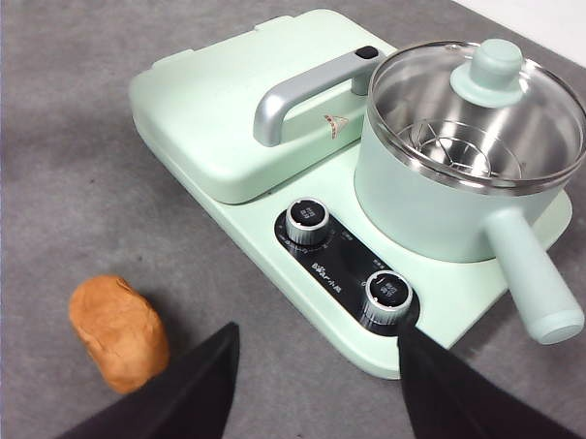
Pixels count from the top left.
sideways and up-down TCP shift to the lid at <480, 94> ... right: 11 centimeters and up: 5 centimeters
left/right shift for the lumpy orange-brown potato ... left: 14 centimeters
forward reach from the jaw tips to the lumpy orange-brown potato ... 15 centimeters
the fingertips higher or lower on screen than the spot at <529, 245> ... lower
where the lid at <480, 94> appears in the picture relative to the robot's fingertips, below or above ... above
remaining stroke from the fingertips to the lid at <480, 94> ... 20 centimeters
